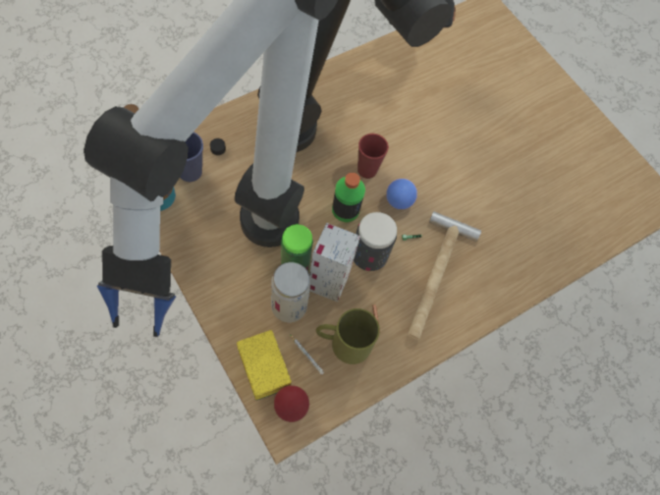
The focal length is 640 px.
The cup near <371, 149> or the ball near <291, 404>, which one's closer?
Answer:
The ball.
Depth of the bottle near <348, 197> from the viewer in m?
Answer:
1.31 metres.
which one closer to camera, the spot at pixel <287, 402> or the spot at pixel <157, 413>?
Answer:
The spot at pixel <287, 402>.
